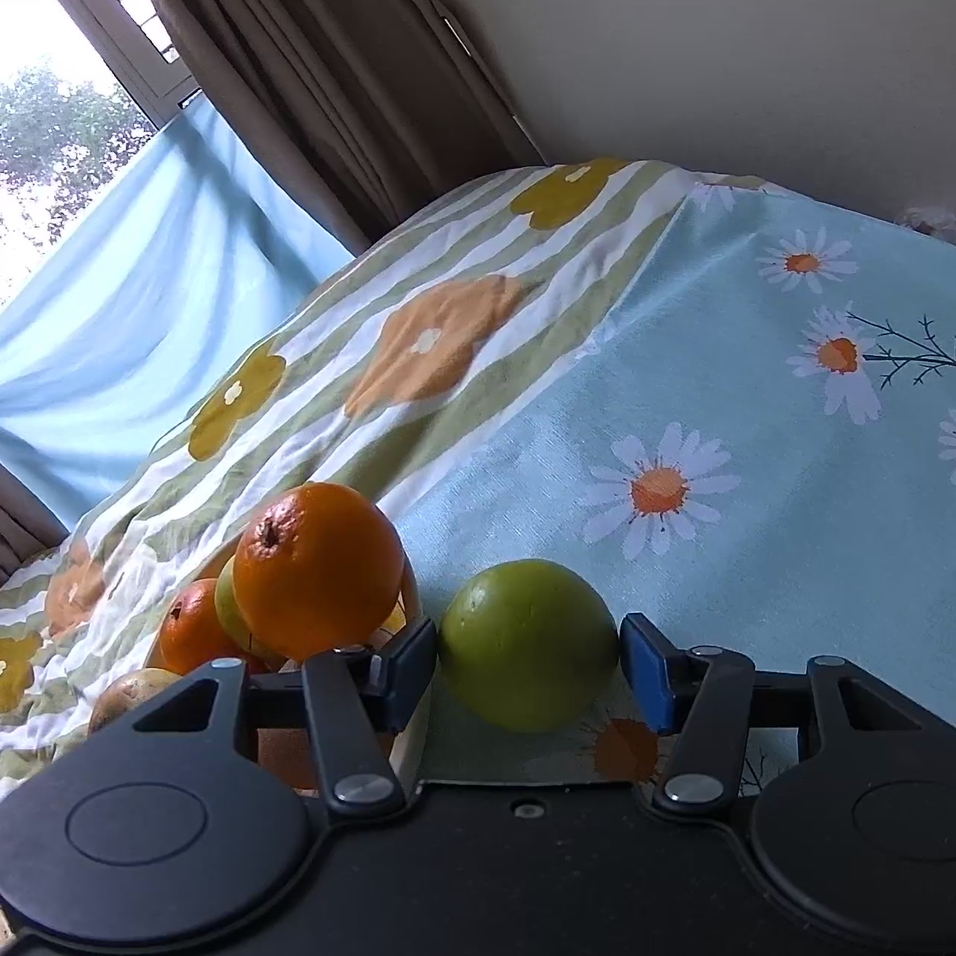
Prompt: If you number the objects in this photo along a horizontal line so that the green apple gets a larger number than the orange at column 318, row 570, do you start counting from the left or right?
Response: left

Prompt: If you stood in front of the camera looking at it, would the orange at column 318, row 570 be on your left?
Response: no

